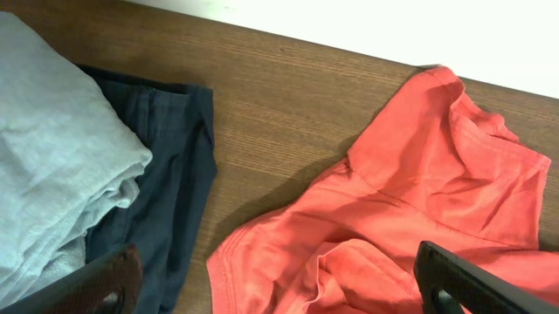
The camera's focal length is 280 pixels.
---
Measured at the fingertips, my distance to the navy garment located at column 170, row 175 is 0.186 metres.
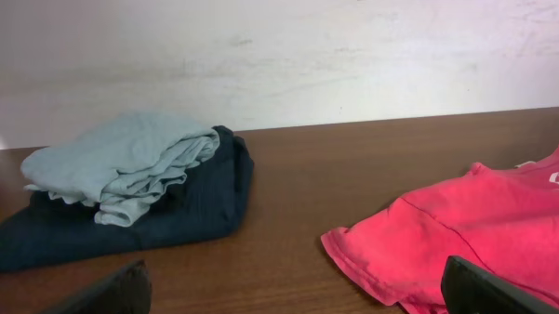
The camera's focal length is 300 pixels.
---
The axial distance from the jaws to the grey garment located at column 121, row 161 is 0.233 metres.
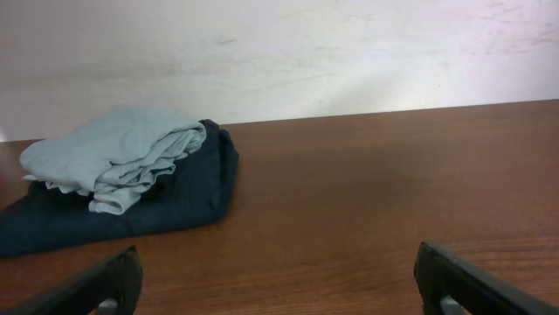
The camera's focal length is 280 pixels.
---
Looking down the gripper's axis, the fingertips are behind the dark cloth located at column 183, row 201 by 0.206 metres.
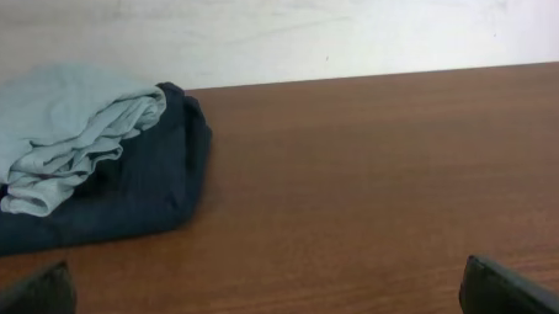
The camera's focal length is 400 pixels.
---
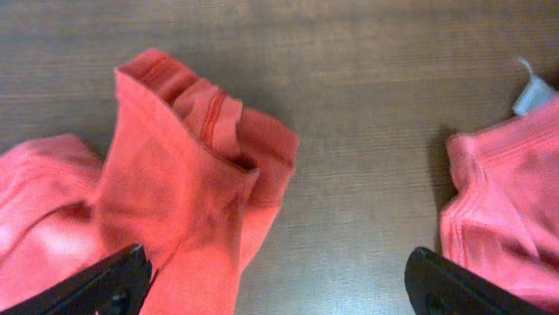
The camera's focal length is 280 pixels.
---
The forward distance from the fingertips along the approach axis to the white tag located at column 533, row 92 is 0.122 metres.
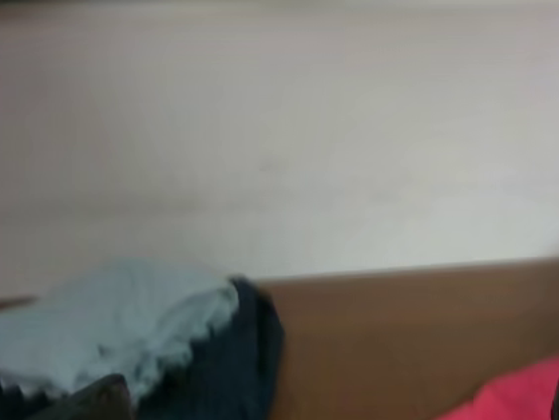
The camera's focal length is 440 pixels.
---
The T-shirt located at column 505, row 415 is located 0.304 metres from the end effector's fingertips.
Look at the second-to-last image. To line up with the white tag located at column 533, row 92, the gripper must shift right.
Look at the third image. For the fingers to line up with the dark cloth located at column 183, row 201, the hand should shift 0.114 metres left.
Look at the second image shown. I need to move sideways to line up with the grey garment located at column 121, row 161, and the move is 0.198 metres left.
